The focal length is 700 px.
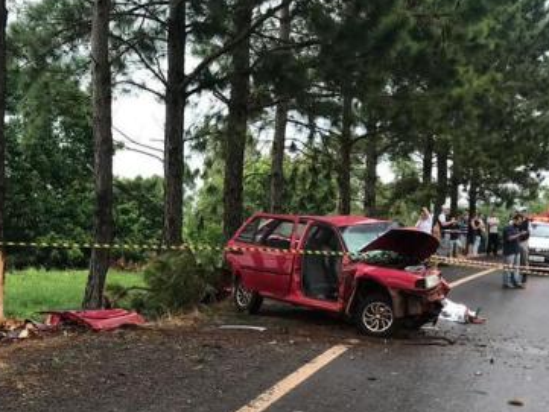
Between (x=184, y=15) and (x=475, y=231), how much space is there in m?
18.9

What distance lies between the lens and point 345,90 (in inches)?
479

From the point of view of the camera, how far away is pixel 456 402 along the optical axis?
6520mm

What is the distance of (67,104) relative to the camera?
14.0 m

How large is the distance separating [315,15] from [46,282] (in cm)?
1243

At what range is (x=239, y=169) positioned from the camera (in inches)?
563

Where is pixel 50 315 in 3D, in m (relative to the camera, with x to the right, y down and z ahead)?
(-2.96, 1.45, 9.03)

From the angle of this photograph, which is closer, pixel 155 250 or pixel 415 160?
pixel 155 250

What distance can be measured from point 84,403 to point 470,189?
3059 cm

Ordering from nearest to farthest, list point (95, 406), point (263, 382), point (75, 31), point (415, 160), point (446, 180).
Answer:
point (95, 406), point (263, 382), point (75, 31), point (446, 180), point (415, 160)

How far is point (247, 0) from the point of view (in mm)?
10881

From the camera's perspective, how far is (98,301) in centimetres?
1225

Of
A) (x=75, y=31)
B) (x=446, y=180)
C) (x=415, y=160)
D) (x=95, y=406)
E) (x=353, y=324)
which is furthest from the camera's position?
(x=415, y=160)

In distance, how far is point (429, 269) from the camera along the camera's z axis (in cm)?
993

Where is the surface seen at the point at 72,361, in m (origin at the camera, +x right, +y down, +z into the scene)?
(-2.09, 1.60, 7.03)

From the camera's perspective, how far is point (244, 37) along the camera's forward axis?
11301 mm

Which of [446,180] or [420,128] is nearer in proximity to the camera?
[420,128]

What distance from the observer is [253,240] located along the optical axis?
11036mm

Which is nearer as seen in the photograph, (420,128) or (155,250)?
(155,250)

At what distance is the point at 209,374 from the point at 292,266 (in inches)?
145

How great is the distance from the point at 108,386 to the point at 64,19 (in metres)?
9.38

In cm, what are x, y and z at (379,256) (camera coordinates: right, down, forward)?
(146, 71, 974)

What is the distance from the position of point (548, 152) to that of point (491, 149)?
6.38 metres
